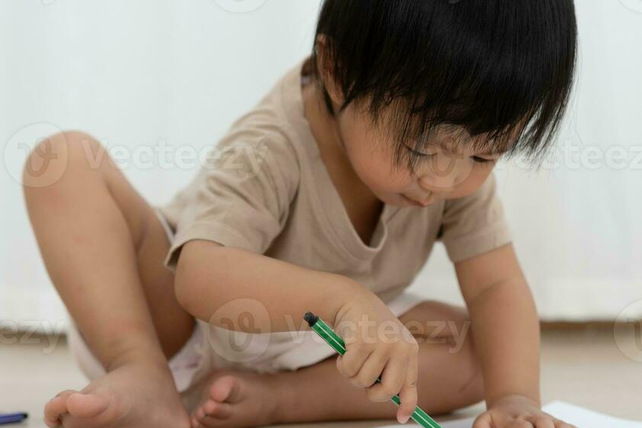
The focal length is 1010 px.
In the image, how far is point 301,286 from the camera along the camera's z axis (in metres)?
0.76

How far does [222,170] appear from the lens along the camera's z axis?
0.88 metres

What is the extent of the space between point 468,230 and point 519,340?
0.39 feet

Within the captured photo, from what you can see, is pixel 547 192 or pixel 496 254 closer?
pixel 496 254

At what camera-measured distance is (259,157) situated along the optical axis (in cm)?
89

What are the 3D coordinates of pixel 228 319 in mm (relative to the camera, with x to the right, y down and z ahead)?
(-75, 85, 825)

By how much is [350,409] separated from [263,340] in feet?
0.34

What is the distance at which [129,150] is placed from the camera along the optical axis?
160 centimetres

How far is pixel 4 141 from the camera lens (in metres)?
1.61

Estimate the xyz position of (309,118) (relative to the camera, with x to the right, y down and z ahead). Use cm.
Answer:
(-1, -9, 94)

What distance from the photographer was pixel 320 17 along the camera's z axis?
855mm

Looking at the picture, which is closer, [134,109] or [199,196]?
[199,196]

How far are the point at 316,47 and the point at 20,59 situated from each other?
2.91 ft

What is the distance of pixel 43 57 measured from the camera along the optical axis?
5.23ft

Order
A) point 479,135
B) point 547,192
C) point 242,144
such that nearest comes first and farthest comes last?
point 479,135 < point 242,144 < point 547,192

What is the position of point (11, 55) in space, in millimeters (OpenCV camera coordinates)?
(-494, -253, 1596)

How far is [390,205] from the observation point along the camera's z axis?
3.09ft

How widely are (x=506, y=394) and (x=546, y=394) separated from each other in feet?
0.80

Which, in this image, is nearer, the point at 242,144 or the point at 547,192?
the point at 242,144

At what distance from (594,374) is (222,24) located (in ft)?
2.55

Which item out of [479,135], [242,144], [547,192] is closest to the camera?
[479,135]

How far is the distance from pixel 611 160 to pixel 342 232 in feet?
2.54

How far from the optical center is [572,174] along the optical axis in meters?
1.58
